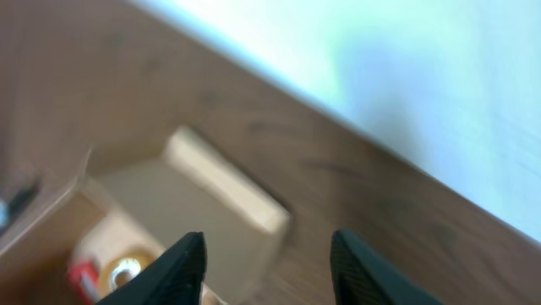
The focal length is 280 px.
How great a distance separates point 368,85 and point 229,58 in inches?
8.86

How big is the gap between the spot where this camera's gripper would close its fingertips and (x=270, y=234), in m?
0.28

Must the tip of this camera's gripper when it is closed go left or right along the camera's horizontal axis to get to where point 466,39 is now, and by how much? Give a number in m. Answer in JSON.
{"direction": "right", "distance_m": 0.191}

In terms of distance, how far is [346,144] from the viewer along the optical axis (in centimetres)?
43.6

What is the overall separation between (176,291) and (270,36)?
0.40 meters

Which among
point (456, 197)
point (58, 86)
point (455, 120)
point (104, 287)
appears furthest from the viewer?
point (456, 197)

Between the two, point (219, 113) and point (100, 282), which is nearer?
point (100, 282)

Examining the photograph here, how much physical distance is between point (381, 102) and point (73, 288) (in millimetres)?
446

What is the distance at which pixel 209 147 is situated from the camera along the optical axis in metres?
0.39

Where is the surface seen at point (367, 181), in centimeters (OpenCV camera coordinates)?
(15.2, 4.6, 42.0)

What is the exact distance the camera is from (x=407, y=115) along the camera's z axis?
37.4cm

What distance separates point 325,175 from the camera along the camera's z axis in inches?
16.17

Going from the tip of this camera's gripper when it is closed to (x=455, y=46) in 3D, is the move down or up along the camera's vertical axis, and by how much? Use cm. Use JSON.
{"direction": "up", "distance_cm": 14.0}

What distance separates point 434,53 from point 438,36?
0.02 meters

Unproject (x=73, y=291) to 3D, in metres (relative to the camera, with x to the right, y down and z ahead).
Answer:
(-0.220, 0.158, 0.306)

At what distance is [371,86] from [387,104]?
35 millimetres

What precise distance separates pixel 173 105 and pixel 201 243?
35.4 centimetres

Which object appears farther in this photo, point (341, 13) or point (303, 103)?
point (303, 103)

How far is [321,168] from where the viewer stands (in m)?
0.41

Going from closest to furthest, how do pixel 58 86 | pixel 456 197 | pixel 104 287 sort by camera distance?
pixel 104 287, pixel 58 86, pixel 456 197

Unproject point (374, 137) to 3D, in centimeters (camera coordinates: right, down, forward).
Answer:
(17.5, -2.2, 44.8)

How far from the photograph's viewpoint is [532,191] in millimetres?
351

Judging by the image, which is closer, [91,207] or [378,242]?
[91,207]

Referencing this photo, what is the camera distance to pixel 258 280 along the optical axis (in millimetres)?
344

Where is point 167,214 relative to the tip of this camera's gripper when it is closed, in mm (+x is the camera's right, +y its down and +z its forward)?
(-108, 34, 202)

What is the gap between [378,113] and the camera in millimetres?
403

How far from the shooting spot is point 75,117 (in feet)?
1.23
